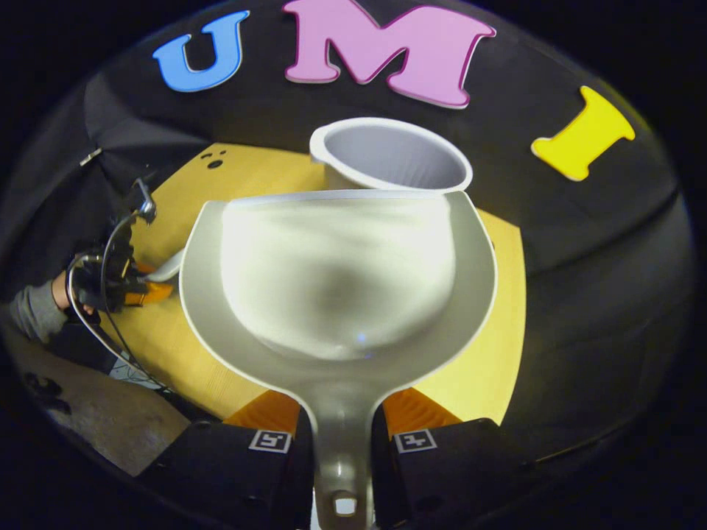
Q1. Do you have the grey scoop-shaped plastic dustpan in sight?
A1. Yep

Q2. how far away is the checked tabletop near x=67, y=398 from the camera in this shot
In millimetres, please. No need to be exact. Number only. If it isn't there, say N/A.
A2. N/A

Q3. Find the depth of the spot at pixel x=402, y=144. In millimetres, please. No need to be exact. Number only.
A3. 393

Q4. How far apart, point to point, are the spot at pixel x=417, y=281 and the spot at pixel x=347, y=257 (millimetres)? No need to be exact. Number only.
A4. 55

